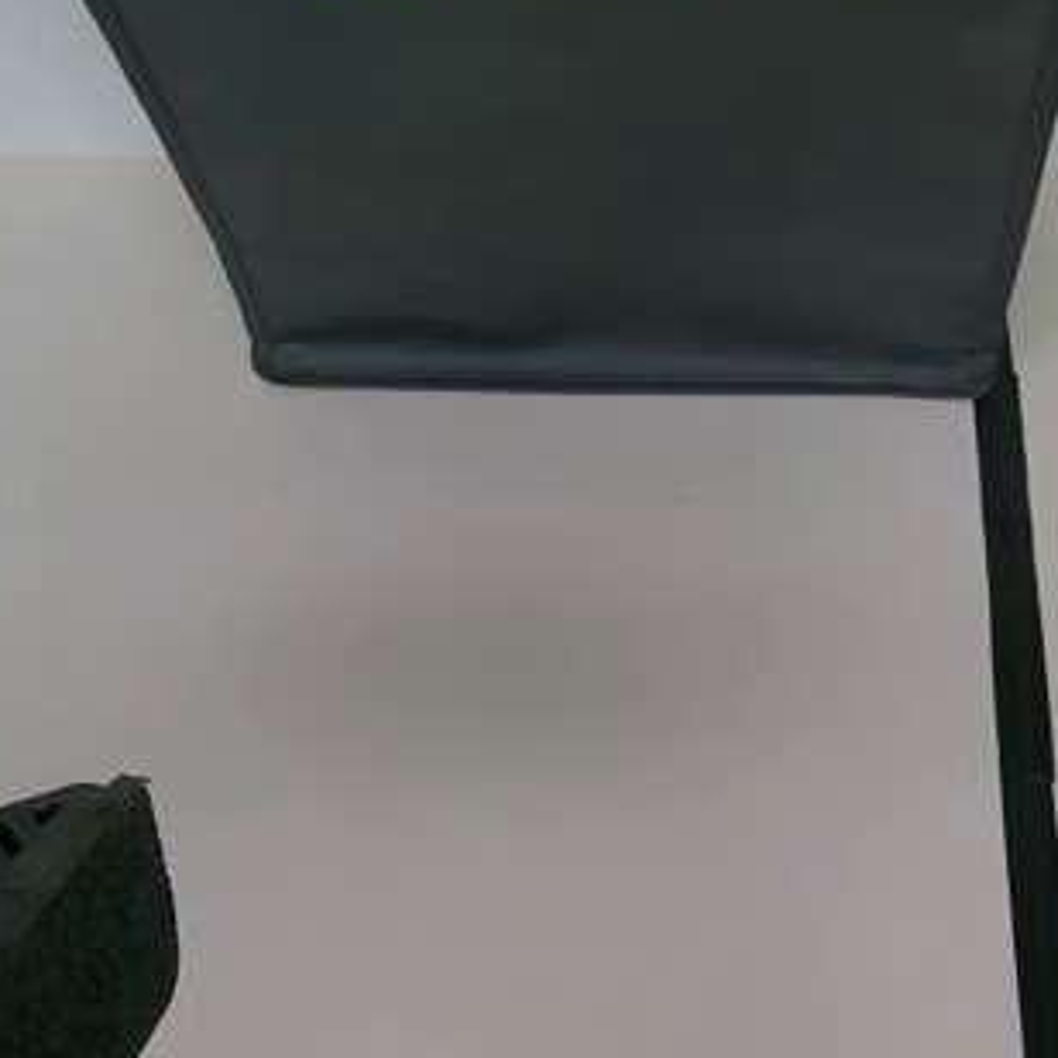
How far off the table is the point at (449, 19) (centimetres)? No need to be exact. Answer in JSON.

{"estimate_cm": 16}

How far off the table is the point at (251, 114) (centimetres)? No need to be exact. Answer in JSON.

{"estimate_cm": 12}

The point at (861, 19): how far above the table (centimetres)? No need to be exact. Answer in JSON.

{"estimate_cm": 16}

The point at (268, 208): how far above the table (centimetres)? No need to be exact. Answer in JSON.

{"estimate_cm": 9}

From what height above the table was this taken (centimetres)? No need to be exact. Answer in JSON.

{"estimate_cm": 43}

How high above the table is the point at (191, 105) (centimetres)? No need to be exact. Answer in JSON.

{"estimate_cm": 13}

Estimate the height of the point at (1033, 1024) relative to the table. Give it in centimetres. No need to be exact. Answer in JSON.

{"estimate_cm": 0}

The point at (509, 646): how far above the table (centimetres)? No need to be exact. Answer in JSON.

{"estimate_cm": 0}

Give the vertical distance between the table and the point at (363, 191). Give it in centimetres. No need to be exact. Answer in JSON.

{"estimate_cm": 9}

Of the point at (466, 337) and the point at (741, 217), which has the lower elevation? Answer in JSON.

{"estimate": "point at (466, 337)"}

